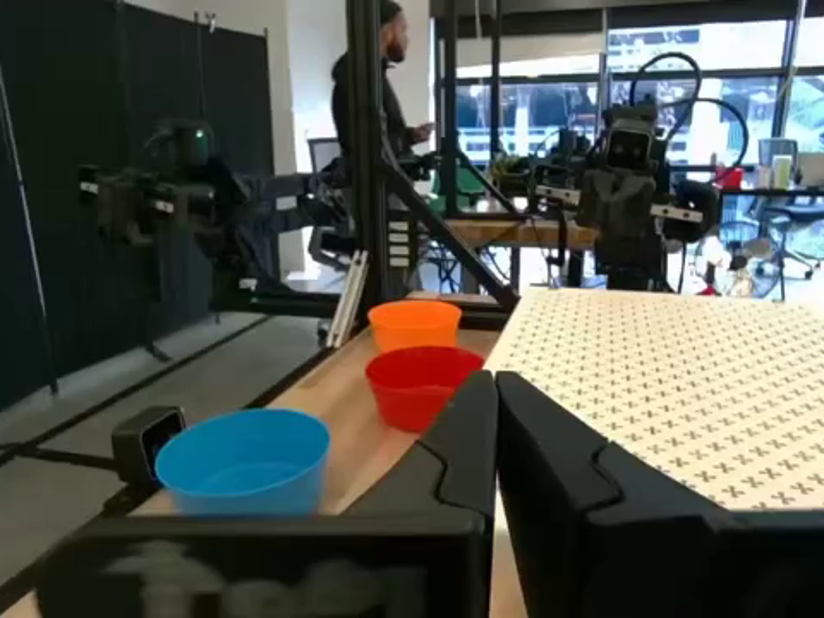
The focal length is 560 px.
Operator: Would the right arm have the shorter reach to the blue bowl at (239,466), if arms stood at the photo's left and right edges?
A) yes B) no
Robot: B
Operator: Suppose two grippers wait at opposite side edges of the image. Which one, right or left, has the shorter reach to the blue bowl at (239,466)?
A) right B) left
Robot: B
